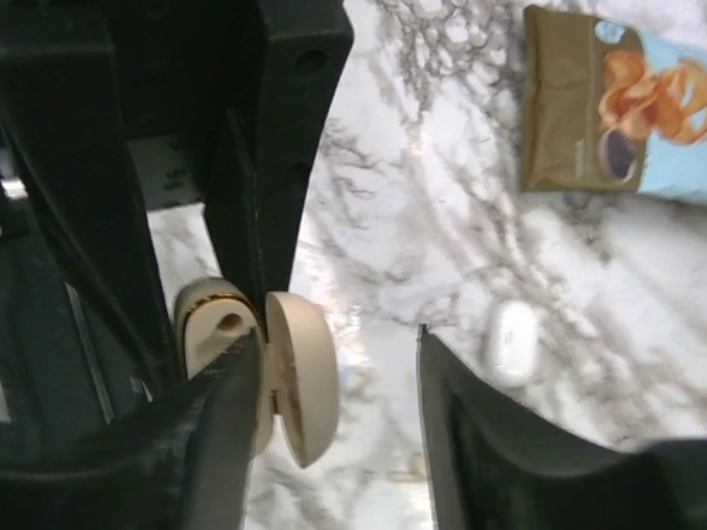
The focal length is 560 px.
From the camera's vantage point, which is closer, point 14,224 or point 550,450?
point 550,450

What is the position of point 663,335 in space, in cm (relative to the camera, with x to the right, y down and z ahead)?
(25.4, 5.8, 44.7)

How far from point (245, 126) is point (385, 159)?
0.350 metres

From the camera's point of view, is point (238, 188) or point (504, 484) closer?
point (504, 484)

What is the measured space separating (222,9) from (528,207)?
0.400 m

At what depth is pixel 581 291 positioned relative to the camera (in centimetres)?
45.4

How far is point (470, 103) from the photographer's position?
1.647 feet

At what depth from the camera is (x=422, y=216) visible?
0.464 meters

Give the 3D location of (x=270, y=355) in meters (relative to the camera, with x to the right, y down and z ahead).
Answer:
(-0.024, 0.027, 0.163)

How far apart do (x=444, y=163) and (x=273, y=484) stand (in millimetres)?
293

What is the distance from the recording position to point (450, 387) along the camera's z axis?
10.2 cm

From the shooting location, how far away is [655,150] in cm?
44.7

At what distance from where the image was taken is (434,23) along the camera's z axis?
52.7 centimetres

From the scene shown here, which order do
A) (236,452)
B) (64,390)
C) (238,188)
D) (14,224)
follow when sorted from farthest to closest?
(14,224) > (64,390) > (238,188) > (236,452)

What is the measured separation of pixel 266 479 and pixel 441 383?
0.324 m

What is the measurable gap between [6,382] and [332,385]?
1.147 feet

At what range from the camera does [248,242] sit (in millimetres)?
151

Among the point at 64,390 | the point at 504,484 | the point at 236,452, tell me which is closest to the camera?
the point at 504,484

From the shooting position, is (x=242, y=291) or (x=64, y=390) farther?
(x=64, y=390)

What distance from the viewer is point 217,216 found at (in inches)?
6.98

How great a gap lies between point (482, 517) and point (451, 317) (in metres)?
0.375

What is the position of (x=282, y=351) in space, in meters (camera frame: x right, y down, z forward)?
(-0.020, 0.024, 0.157)

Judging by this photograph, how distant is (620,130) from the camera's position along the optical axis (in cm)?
45.7
